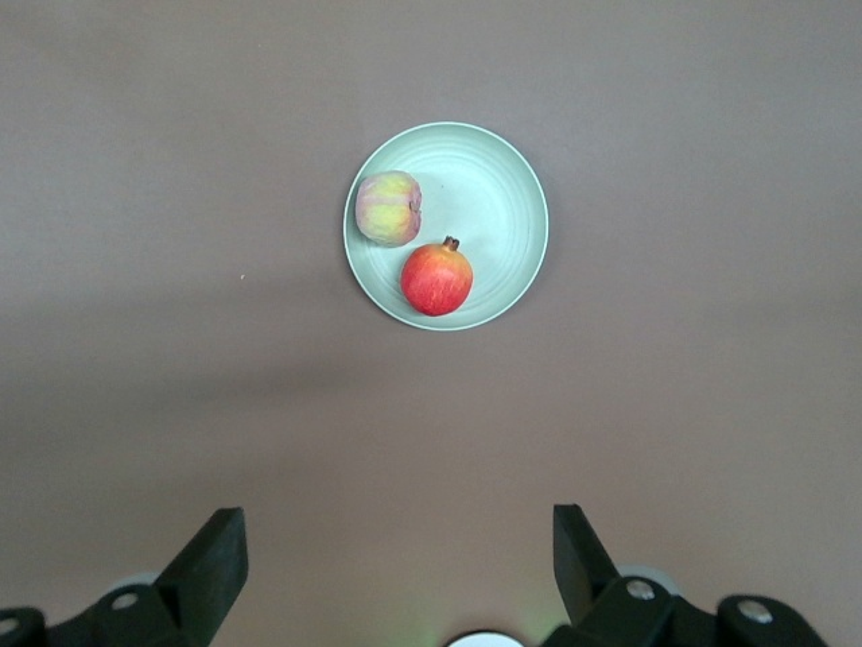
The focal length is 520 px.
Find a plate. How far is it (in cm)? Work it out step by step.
Position in the image: (482, 196)
Edge pixels: (445, 121), (445, 330)
Size in the image = 330 - 121 = 209 px
Actual size ~ 22.8 cm
Distance = focal length * actual size / size in the image = 520 * 22.8 / 209 = 56.7 cm
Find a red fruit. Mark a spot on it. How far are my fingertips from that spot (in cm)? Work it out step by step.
Where the fingertips would meet: pixel (399, 515), depth ~ 16.4 cm
Red fruit: pixel (438, 272), depth ~ 53.4 cm
Ahead = object depth - fingertip depth = 53.4 - 16.4 = 37.0 cm
Right of the fingertips ~ 1.5 cm
Down from the fingertips ~ -11.3 cm
Distance = sqrt(ahead**2 + right**2 + down**2) = sqrt(37.0**2 + 1.5**2 + (-11.3)**2) = 38.7 cm
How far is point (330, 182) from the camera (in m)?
0.577
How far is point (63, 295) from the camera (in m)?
0.589
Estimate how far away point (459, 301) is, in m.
0.552
